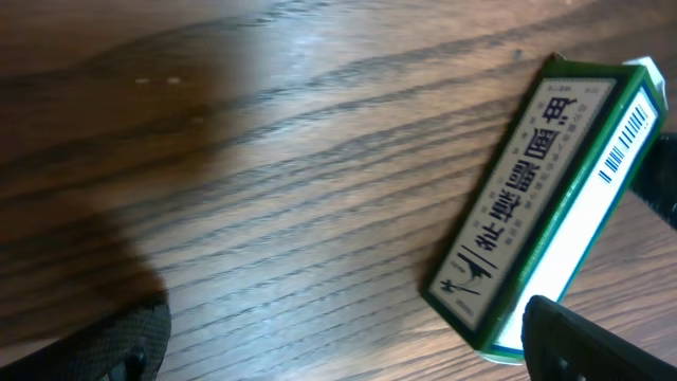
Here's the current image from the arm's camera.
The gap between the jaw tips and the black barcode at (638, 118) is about 106 mm.
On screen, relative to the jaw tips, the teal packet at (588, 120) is higher.
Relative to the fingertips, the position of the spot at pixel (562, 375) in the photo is lower.
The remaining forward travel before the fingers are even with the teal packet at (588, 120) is 31 mm.
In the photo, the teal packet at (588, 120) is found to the right of the gripper.
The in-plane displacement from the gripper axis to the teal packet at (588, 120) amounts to 76 mm right and 46 mm up.
